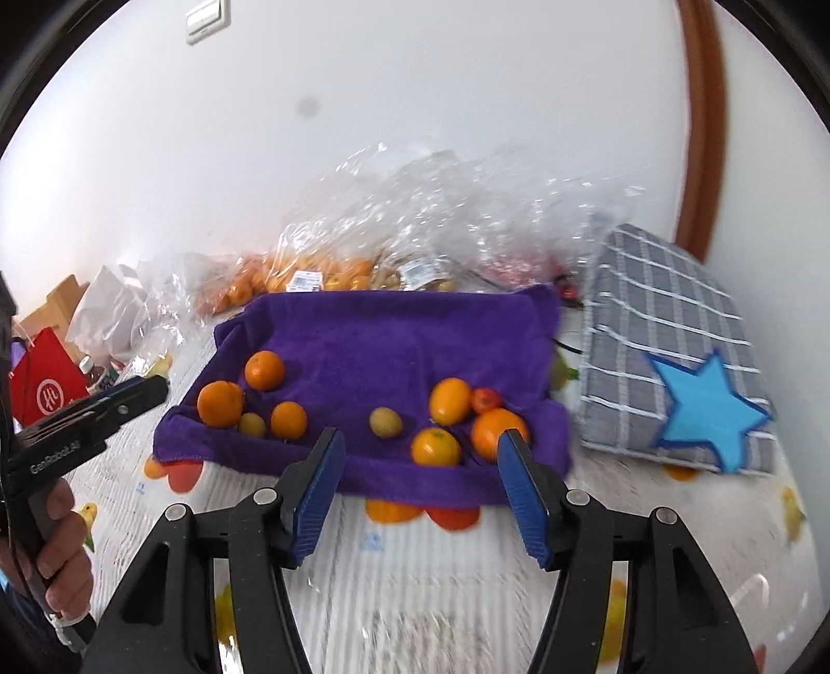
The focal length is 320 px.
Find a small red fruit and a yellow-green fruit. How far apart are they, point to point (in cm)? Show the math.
Small red fruit: pixel (485, 398), depth ≈ 23.8 cm
Yellow-green fruit: pixel (384, 422), depth ≈ 24.3 cm
Offset across the image ≈ 8.0 cm
Depth offset = 24.3 - 23.8 = 0.5 cm
Total distance = √(offset across the image² + depth offset²) = √(8.0² + 0.5²) = 8.0 cm
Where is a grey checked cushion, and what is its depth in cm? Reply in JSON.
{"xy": [649, 300], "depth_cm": 29.4}
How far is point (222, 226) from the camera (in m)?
0.465
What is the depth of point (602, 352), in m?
0.270
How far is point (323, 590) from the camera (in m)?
0.162
